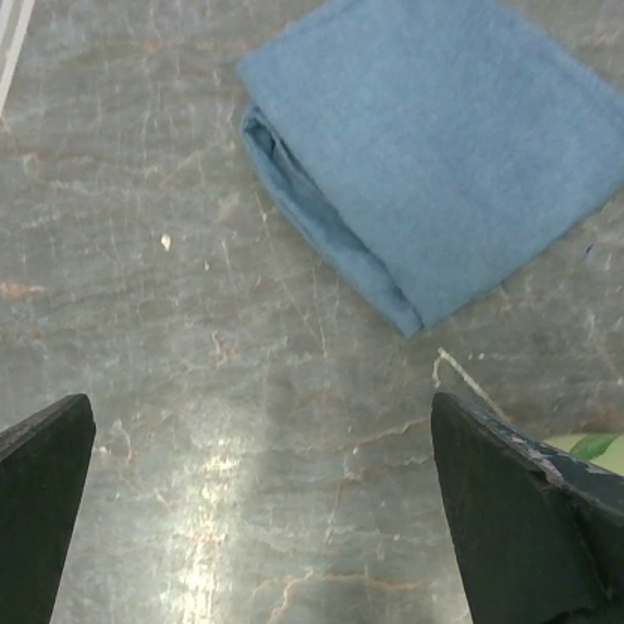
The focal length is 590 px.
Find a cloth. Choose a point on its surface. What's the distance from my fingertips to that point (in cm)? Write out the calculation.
Where the fingertips would meet: pixel (258, 403), depth ~ 14.9 cm
Cloth: pixel (440, 136), depth ~ 38.5 cm
Forward = object depth - fingertip depth = 38.5 - 14.9 = 23.6 cm
Right of the fingertips ~ 11.6 cm
Down from the fingertips ~ -14.6 cm
Straight-line distance = sqrt(forward**2 + right**2 + down**2) = sqrt(23.6**2 + 11.6**2 + (-14.6)**2) = 30.1 cm
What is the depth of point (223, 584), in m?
0.367
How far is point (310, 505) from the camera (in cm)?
37.3
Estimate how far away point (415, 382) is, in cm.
38.3
